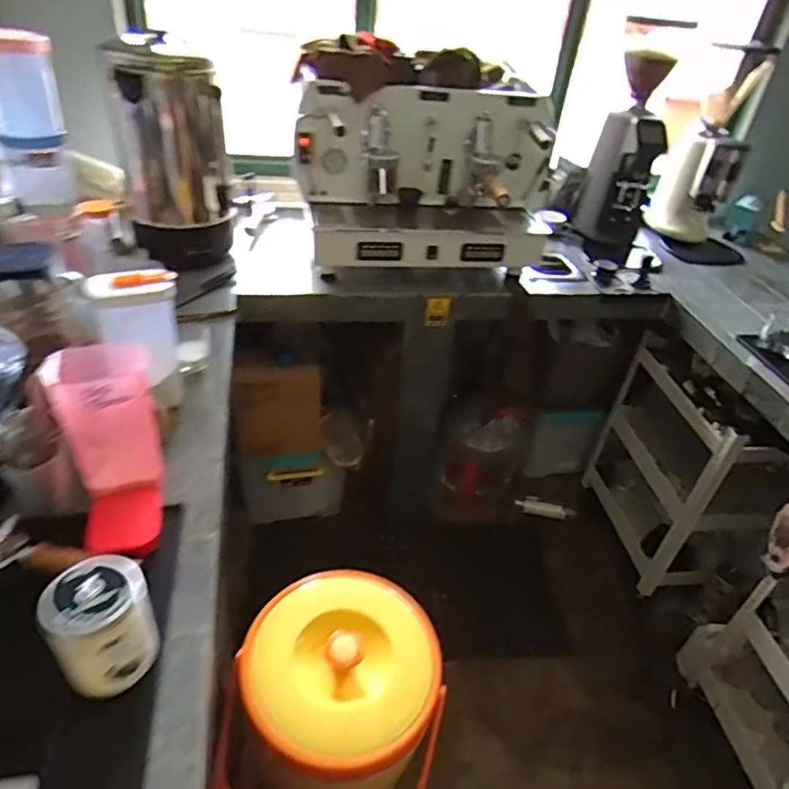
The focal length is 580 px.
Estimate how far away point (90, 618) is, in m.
0.60
